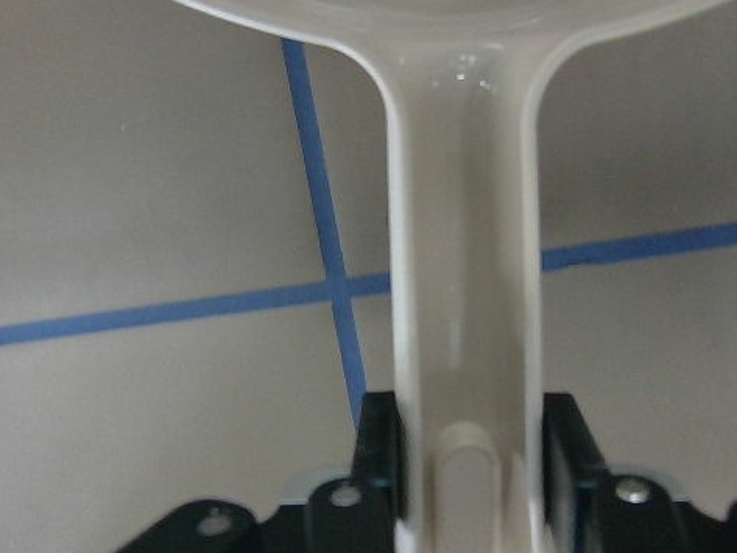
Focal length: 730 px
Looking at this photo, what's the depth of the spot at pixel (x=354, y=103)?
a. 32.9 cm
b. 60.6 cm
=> a. 32.9 cm
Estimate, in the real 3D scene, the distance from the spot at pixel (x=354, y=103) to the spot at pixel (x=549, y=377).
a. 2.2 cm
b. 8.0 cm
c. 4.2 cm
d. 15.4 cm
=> d. 15.4 cm
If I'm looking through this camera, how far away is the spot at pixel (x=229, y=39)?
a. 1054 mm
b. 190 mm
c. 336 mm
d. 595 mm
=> c. 336 mm
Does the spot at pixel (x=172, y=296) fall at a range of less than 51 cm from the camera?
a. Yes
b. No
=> a. Yes
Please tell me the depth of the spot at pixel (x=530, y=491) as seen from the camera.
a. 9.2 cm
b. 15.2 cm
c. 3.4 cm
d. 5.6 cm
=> b. 15.2 cm
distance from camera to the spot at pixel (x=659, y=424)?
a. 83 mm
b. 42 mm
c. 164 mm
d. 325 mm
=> d. 325 mm
